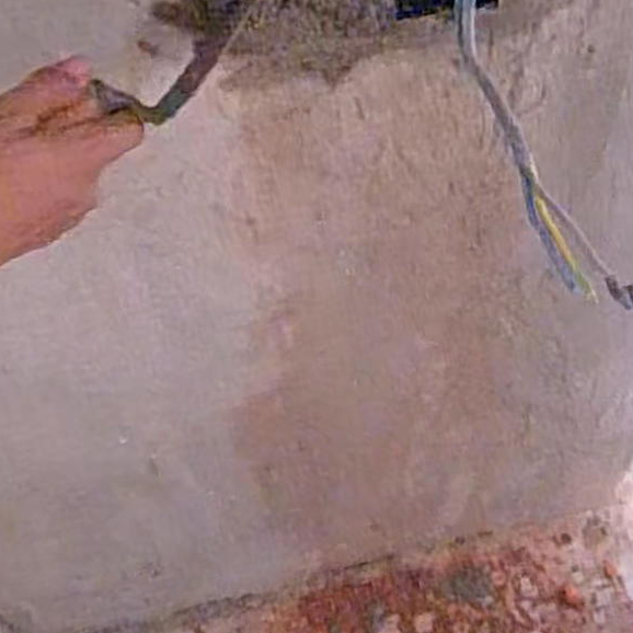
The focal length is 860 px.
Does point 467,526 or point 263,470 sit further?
point 467,526

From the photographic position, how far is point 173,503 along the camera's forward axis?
1003 millimetres

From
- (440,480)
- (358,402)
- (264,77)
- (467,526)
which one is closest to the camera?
(264,77)

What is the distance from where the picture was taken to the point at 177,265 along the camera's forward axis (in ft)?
2.353

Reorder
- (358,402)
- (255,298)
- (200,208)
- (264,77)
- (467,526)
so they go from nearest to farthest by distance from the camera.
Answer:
(264,77)
(200,208)
(255,298)
(358,402)
(467,526)

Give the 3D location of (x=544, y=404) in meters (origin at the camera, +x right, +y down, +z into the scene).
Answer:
(0.274, 0.106, 1.011)

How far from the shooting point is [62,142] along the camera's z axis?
48.7 centimetres

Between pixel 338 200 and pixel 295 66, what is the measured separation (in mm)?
127

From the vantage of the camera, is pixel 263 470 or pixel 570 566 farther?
pixel 570 566

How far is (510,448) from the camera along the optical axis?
1.087 m

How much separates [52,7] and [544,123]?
0.350 metres

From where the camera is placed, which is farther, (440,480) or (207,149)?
(440,480)

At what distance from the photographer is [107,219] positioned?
2.161ft

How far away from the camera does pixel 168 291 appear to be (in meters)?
0.739

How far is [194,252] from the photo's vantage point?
2.325 feet

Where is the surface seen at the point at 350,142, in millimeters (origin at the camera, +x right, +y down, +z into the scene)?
(27, -125, 653)

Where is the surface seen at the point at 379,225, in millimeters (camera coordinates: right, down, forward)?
(53, -74, 724)

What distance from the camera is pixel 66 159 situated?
1.605ft

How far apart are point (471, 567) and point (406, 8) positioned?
100.4cm

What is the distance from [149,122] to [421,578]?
1007 mm

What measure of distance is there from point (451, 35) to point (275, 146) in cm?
14.4

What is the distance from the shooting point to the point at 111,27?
55.1cm

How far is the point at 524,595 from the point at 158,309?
0.862m
